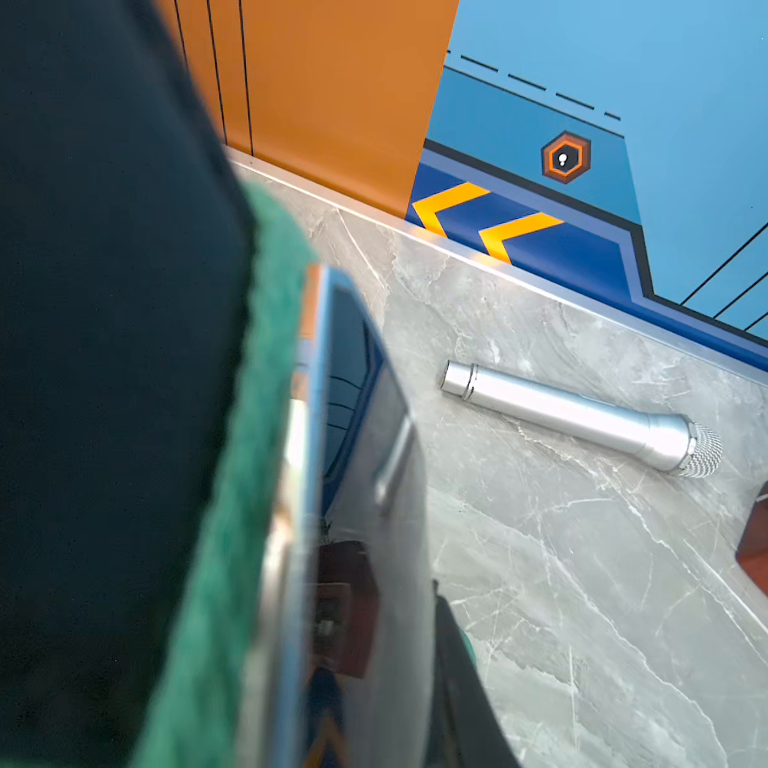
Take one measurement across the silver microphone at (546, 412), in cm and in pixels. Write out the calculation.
Real size: about 23.4 cm
Edge pixels: (441, 387), (720, 455)
Size in pixels = sqrt((720 - 441)^2 + (455 - 387)^2) = 287 px
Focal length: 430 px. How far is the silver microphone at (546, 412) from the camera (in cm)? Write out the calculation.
Depth = focal length * real size / size in pixels = 430 * 23.4 / 287 = 35.1 cm
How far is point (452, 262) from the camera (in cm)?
47.0
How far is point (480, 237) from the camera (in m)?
0.503
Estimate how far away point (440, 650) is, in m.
0.074
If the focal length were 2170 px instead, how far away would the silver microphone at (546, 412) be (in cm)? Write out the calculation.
Depth = focal length * real size / size in pixels = 2170 * 23.4 / 287 = 176.9 cm
